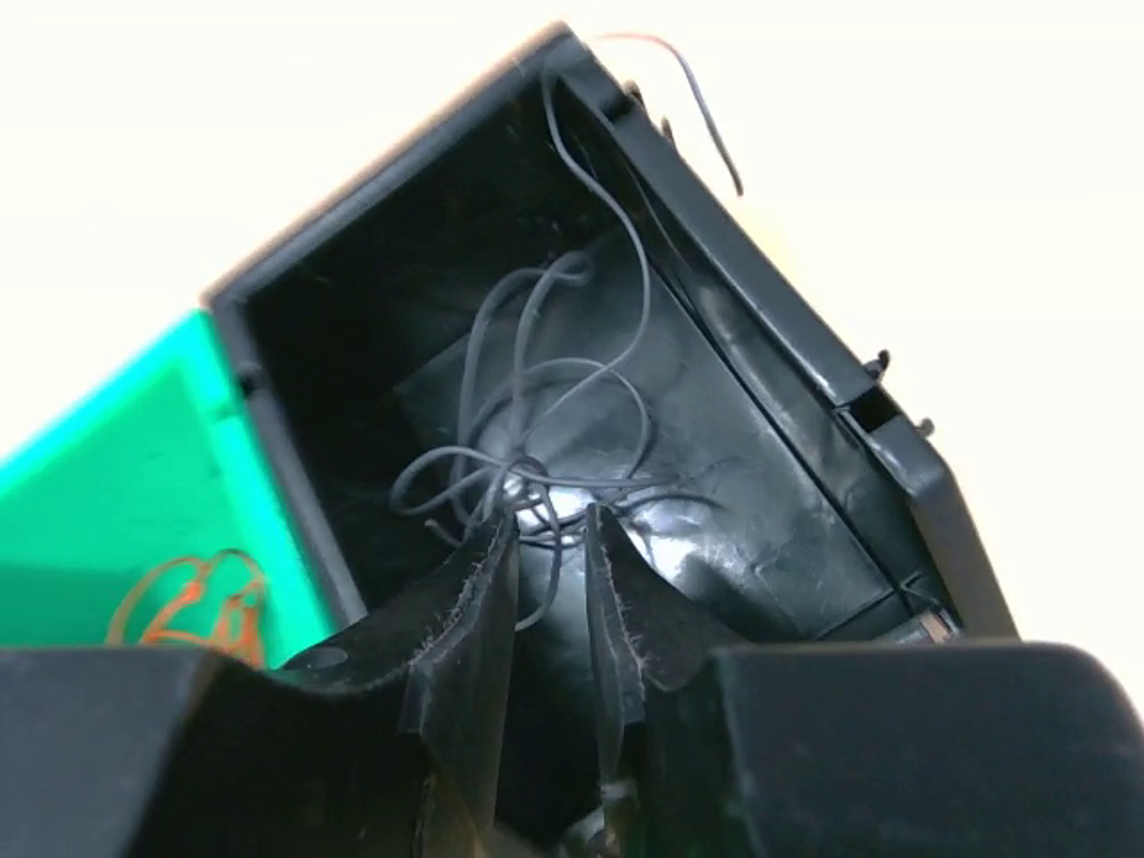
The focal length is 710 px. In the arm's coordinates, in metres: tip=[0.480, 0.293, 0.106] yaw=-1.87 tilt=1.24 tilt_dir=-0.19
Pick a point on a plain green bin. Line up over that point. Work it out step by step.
Plain green bin: pixel (152, 474)
Spot straight below the gripper: (631, 571)
Offset right in the picture ≈ -0.130 m
Offset up in the picture ≈ 0.028 m
Picture right, in the arm's axes = (cos(yaw), sin(yaw)) = (cos(-1.87), sin(-1.87)) = (-0.295, -0.956)
Picture up, in the arm's axes = (-sin(yaw), cos(yaw)) = (0.956, -0.295)
Move = offset right * picture right + offset up * picture up = -0.130 * (-0.295, -0.956) + 0.028 * (0.956, -0.295) = (0.065, 0.116) m
Goal = tip + move = (0.480, 0.293) + (0.065, 0.116) = (0.545, 0.409) m
Length of the move = sqrt(0.065^2 + 0.116^2) = 0.133 m
Lined up before moving (within 0.02 m)? 0.133 >= 0.02, so no
